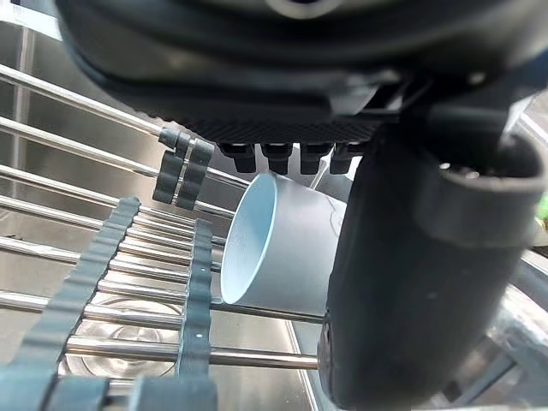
1. What depth does the camera see point (336, 386) at?
A. 7.6 centimeters
B. 16.0 centimeters
C. 3.6 centimeters
D. 1.7 centimeters
A
2. What depth does the camera see point (193, 390) at?
A. 4.5 centimeters
B. 18.7 centimeters
C. 38.0 centimeters
D. 9.2 centimeters
D
3. What depth does the camera see point (296, 262) at?
A. 19.9 centimeters
B. 11.0 centimeters
C. 3.3 centimeters
D. 6.0 centimeters
B
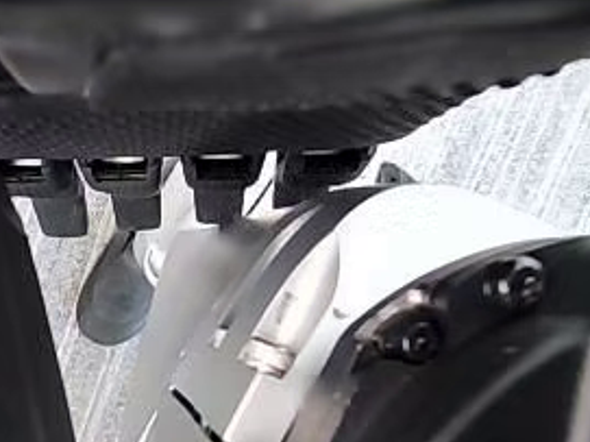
4. What depth does the camera see point (255, 236) at?
A. 34.4 centimeters
B. 18.5 centimeters
C. 9.9 centimeters
B
5. What depth does the camera see point (257, 303) at?
A. 15.0 centimeters
B. 2.4 centimeters
C. 4.4 centimeters
D. 8.1 centimeters
A
6. What depth does the camera see point (38, 247) at?
A. 12.5 centimeters
B. 58.5 centimeters
C. 27.0 centimeters
B
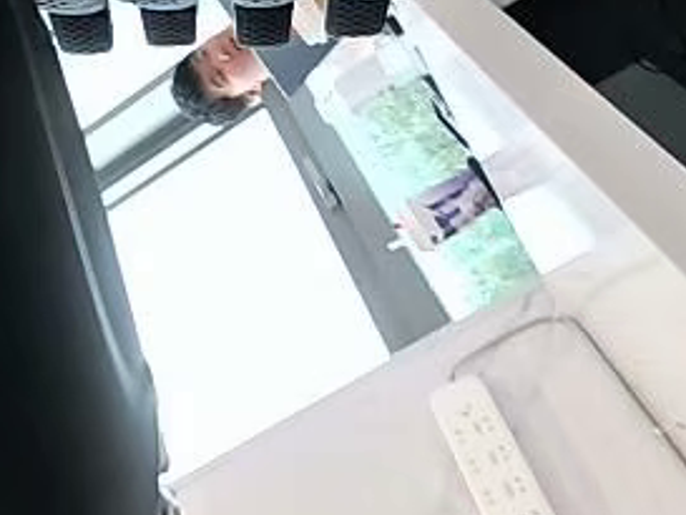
7. What depth does the camera see point (614, 466) at?
A. 46.1 centimeters
B. 186.0 centimeters
C. 373.7 centimeters
D. 92.6 centimeters
D
8. What depth does the camera see point (388, 471) at?
A. 211.1 centimeters
B. 430.8 centimeters
C. 103.5 centimeters
C
9. What depth does the camera see point (282, 423) at?
A. 114.5 centimeters
B. 161.6 centimeters
A
